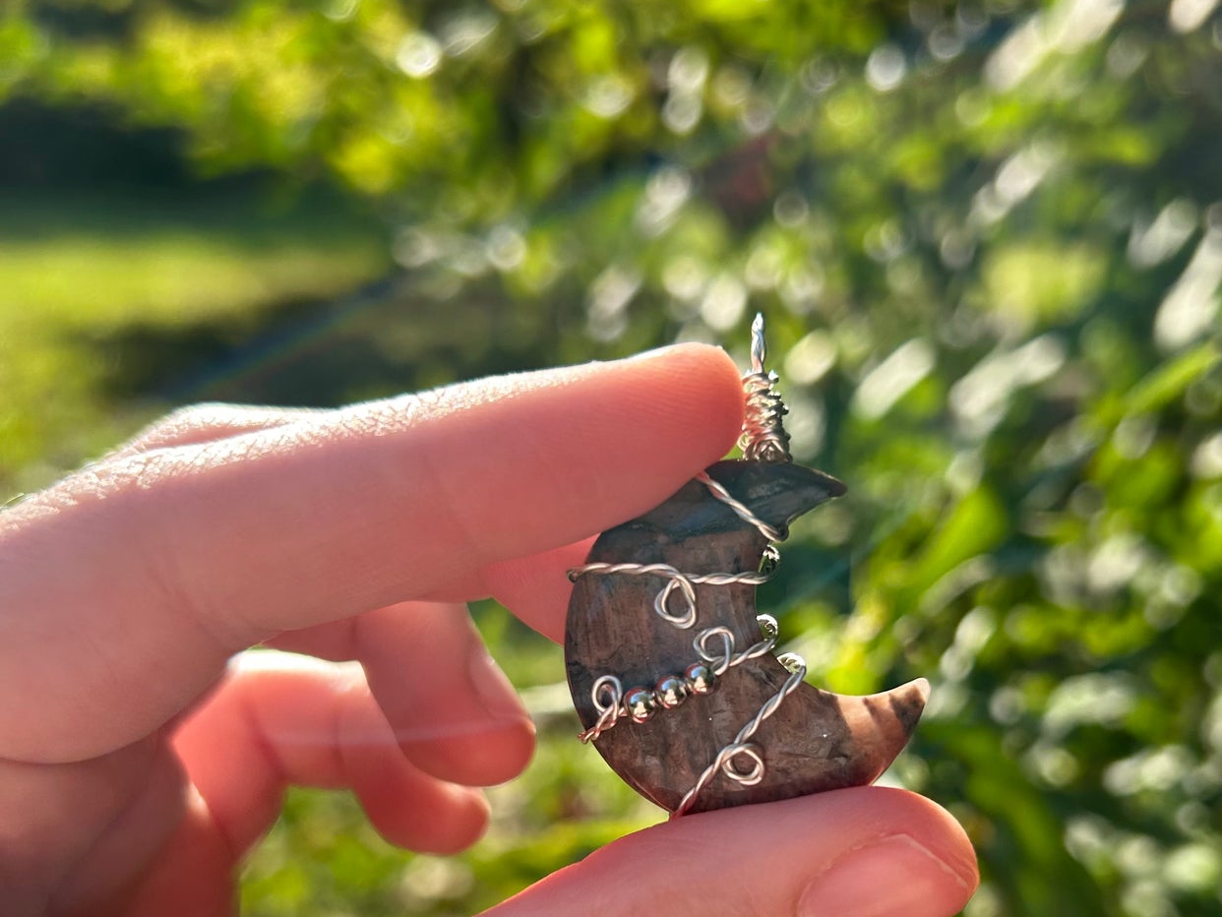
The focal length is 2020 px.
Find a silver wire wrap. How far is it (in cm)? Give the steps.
Position in the image: (683, 587)
Opposite edges: (678, 813), (763, 318)
Size in pixels = √((763 - 678)² + (813 - 318)²) = 502 px
Real size ≈ 4.0 cm
Distance from the camera = focal length · real size / size in pixels = 2020 · 4.0 / 502 = 16.1 cm
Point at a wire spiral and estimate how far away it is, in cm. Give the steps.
Position in the image: (763, 406)
Opposite edges: (756, 316), (768, 460)
Size in pixels = √((768 - 756)² + (460 - 316)²) = 144 px
Real size ≈ 1.2 cm
Distance from the camera = focal length · real size / size in pixels = 2020 · 1.2 / 144 = 16.8 cm
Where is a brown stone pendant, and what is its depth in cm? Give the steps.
Position in the image: (714, 640)
Opposite edges: (735, 802), (757, 316)
Size in pixels = √((757 - 735)² + (802 - 316)²) = 486 px
Real size ≈ 3.9 cm
Distance from the camera = focal length · real size / size in pixels = 2020 · 3.9 / 486 = 16.2 cm
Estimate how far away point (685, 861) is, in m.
0.160
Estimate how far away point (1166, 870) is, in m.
0.216
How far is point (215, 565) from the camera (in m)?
0.163
